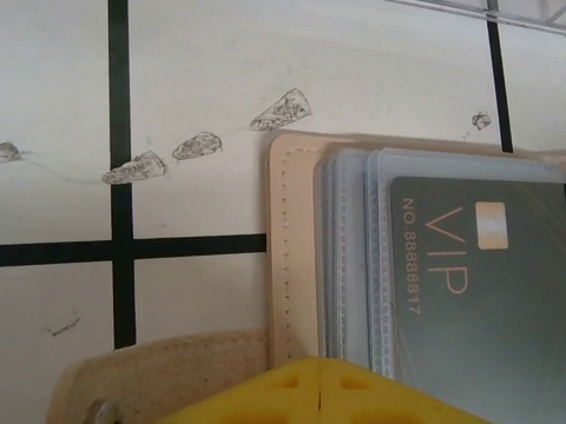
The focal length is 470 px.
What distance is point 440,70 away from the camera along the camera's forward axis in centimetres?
12.1

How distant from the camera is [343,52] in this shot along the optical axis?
11.3 centimetres

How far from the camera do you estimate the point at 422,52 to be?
0.394 ft

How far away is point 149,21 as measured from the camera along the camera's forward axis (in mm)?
99

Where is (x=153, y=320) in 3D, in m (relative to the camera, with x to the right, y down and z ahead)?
(-0.025, 0.021, 0.092)

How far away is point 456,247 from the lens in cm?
10.4

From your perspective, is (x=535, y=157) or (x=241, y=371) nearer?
(x=241, y=371)

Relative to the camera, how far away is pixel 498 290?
0.11 m

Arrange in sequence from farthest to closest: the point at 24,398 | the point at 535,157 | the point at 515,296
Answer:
the point at 535,157 > the point at 515,296 > the point at 24,398

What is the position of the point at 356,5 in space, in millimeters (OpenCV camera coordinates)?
(19, -52, 116)

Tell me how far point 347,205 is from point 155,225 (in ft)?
0.13

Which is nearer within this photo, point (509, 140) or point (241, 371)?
point (241, 371)

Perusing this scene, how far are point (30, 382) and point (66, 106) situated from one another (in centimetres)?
5.1

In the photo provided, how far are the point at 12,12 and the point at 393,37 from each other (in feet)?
0.28

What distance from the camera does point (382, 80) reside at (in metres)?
0.12

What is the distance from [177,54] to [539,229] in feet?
0.31

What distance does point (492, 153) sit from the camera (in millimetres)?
123

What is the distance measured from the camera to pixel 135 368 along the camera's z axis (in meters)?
0.09

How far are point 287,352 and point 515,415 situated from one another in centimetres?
5.7

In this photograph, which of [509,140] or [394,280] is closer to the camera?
[394,280]

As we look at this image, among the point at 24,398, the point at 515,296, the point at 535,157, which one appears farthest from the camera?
the point at 535,157

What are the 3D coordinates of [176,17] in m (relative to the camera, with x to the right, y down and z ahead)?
(-0.023, -0.042, 0.101)

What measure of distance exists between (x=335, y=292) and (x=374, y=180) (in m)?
0.03
